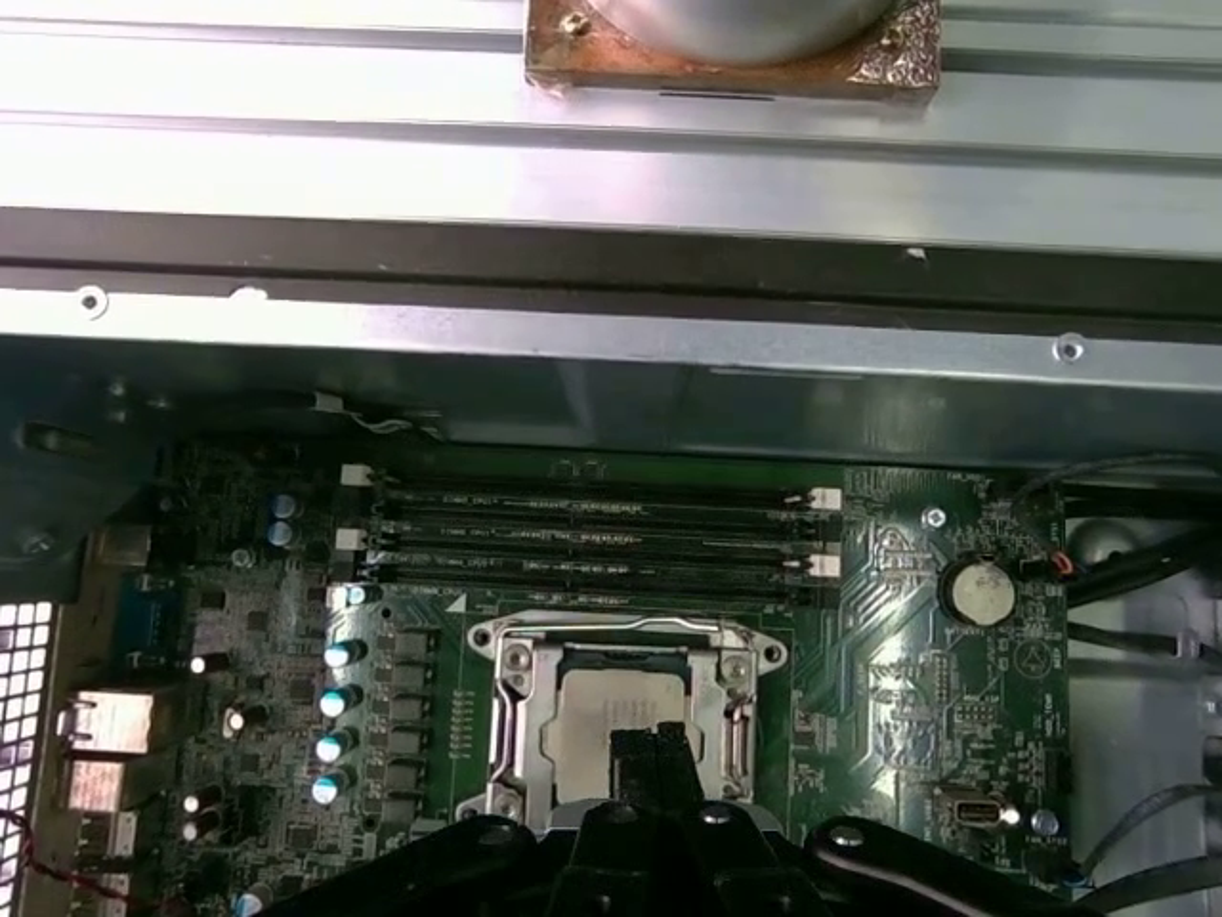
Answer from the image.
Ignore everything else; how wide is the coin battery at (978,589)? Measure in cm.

Just about 2.4 centimetres.

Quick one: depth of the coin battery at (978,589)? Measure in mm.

Somewhere near 241 millimetres.

